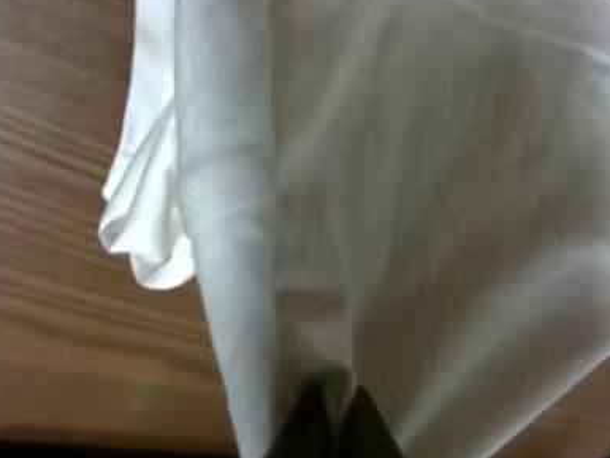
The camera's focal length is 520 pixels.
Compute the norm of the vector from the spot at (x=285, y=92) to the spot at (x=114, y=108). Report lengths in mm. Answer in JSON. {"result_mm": 61}
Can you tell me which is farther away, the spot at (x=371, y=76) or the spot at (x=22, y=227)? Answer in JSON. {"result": "spot at (x=22, y=227)"}
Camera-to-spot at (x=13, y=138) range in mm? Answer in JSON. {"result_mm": 188}
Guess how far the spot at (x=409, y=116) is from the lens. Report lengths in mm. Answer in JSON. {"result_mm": 198}
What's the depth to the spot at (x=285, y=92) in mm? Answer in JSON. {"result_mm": 183}
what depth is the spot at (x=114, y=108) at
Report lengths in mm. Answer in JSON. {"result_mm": 186}
